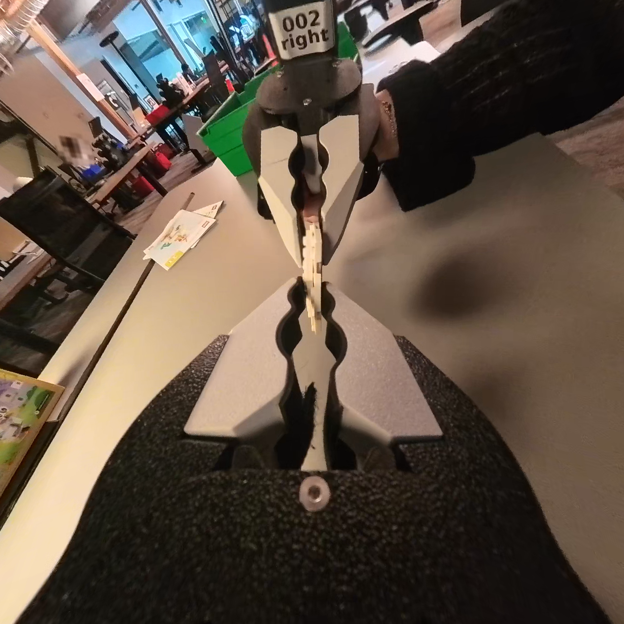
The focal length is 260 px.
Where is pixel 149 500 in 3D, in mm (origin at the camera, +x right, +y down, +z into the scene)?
(-32, 37, 52)

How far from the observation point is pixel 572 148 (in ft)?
3.87

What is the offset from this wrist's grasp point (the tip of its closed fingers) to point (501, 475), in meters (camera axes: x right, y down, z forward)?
(0.041, 0.050, -0.096)

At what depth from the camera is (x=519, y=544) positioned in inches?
1.84

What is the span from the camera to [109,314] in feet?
1.52

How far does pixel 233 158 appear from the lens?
54.5 cm

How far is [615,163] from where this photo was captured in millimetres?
1039

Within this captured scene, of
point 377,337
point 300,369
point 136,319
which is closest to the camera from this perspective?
point 377,337

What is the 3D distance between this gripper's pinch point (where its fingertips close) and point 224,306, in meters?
0.20

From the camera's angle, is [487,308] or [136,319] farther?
[136,319]

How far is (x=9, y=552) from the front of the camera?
9.67 inches

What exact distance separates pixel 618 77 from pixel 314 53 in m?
0.26

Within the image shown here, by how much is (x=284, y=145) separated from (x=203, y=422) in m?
0.17

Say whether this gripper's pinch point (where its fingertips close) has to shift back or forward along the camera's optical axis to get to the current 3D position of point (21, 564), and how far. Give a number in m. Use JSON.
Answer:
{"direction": "forward", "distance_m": 0.078}

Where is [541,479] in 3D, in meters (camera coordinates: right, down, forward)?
(0.105, 0.076, 0.120)

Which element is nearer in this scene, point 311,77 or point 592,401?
point 592,401

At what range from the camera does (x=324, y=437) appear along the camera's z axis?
0.17 m

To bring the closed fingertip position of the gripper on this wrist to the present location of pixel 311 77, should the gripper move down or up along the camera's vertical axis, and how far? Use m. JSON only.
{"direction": "up", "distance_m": 0.147}

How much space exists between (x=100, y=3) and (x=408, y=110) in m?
8.15

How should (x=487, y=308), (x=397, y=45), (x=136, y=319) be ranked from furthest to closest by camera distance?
(x=397, y=45) → (x=136, y=319) → (x=487, y=308)

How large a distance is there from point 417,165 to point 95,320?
1.860 ft

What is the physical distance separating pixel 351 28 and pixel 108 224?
6.427 ft

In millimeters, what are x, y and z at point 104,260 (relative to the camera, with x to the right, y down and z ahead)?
(-1493, -369, 1887)

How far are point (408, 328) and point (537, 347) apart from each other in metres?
0.07

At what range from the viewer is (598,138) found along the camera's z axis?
3.763 feet

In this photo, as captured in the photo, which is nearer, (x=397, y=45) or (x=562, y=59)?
(x=562, y=59)

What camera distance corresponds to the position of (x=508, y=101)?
23.1 cm
